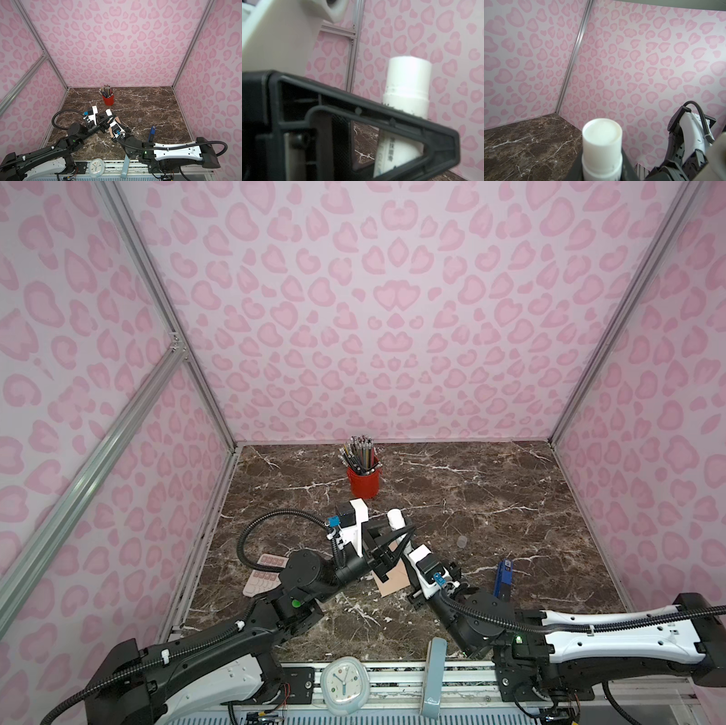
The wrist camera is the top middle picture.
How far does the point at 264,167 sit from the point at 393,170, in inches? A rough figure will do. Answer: 2 inches
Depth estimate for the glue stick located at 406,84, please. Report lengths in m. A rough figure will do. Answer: 0.08 metres
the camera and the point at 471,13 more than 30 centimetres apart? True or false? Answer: True
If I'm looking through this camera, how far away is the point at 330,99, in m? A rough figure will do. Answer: 0.07 metres
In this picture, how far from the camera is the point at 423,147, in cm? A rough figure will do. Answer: 7 centimetres
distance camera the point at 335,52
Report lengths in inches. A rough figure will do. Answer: 33 inches
